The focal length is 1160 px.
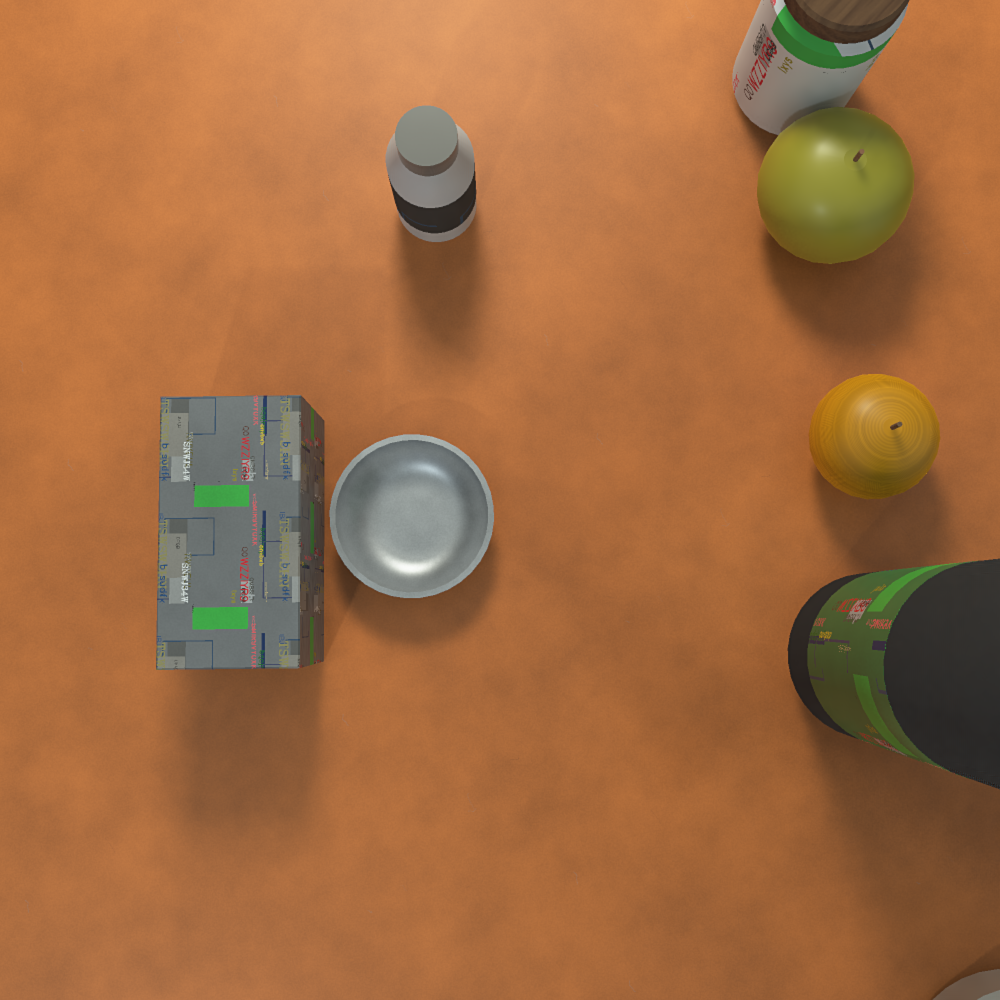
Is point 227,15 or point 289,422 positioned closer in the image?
point 289,422

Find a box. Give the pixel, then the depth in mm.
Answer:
[240, 533], 546 mm

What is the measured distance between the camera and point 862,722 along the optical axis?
516 mm

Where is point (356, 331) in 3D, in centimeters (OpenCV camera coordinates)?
(-7.9, -9.2, 63.4)

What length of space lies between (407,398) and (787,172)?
22.9 centimetres

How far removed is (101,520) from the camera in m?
0.624

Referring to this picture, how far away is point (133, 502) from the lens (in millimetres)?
625

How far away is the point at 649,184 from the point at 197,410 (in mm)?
278

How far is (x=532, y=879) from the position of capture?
1.987 ft

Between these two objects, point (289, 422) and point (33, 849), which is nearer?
point (289, 422)

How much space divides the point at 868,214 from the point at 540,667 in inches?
11.21

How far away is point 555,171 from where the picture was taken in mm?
643

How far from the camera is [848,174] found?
22.35 inches

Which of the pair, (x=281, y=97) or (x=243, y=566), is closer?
(x=243, y=566)

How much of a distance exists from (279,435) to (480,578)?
138mm

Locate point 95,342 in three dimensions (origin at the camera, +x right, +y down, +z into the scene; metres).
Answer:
(-0.222, -0.086, 0.633)

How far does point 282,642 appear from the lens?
1.777ft

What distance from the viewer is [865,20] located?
52.7 centimetres
